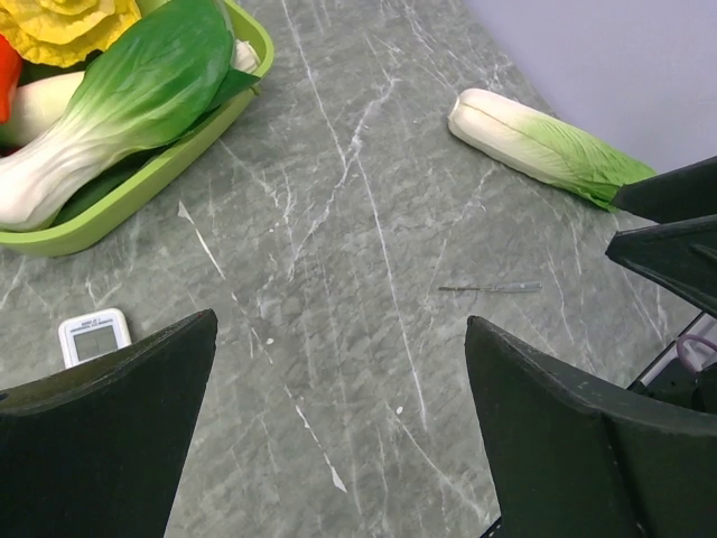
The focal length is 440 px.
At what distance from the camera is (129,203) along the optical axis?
1.270ft

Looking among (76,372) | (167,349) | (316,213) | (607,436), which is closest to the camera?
(607,436)

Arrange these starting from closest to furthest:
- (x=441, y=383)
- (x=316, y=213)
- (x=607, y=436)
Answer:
(x=607, y=436)
(x=441, y=383)
(x=316, y=213)

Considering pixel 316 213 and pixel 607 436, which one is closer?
pixel 607 436

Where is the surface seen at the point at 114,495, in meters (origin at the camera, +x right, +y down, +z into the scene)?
(-0.050, 0.046, 0.089)

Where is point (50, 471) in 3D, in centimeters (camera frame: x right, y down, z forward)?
(-4.9, 3.2, 7.0)

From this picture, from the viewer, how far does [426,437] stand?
0.424 meters

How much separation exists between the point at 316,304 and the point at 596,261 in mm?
398

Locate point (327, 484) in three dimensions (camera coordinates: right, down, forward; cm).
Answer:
(-2.6, 18.6, 38.1)

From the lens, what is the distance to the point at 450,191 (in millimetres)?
569

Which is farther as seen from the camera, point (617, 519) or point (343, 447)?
point (343, 447)

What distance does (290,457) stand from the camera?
38.1cm

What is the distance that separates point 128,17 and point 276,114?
183 millimetres

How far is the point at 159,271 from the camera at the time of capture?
16.36 inches

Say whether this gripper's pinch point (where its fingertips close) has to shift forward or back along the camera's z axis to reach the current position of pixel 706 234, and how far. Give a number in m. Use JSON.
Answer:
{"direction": "forward", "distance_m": 0.050}

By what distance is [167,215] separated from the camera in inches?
17.37

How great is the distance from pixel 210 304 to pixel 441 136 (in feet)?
1.274

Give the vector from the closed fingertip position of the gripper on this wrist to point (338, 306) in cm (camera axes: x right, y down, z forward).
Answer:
(-1.3, 1.8, 30.5)

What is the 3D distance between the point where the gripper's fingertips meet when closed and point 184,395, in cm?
5.3

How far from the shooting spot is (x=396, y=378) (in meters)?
0.440

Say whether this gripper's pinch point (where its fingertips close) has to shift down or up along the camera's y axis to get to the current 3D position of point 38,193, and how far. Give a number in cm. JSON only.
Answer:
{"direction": "up", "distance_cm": 7.5}

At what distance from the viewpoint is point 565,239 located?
0.594m

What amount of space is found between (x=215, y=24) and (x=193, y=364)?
0.321 meters

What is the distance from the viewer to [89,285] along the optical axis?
15.41 inches

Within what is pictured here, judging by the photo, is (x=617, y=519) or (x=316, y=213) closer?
(x=617, y=519)

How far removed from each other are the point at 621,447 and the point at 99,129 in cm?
38.1

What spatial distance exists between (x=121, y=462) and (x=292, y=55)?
1.968 feet
